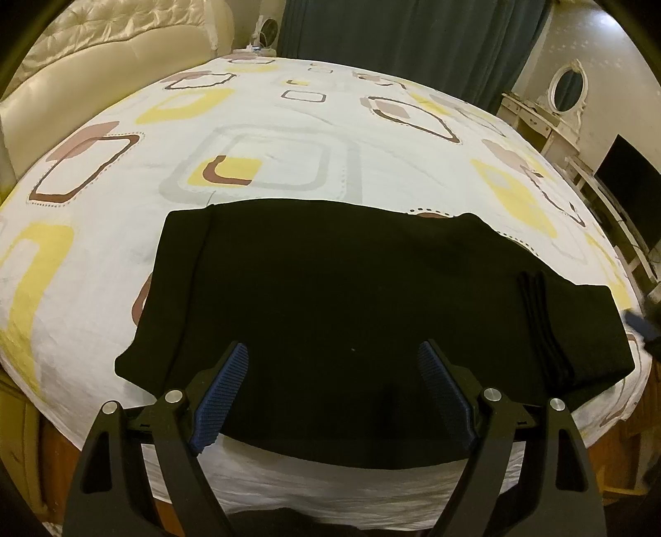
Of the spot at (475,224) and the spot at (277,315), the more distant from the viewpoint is the spot at (475,224).
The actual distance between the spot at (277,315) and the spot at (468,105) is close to 1.647 m.
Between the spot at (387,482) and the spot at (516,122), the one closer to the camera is the spot at (387,482).
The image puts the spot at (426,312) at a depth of 0.177 m.
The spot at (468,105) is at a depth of 1.101 m.
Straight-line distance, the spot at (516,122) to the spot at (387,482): 3.175 m.
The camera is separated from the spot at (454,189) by 0.342 m.
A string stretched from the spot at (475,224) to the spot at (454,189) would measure 0.118 m.
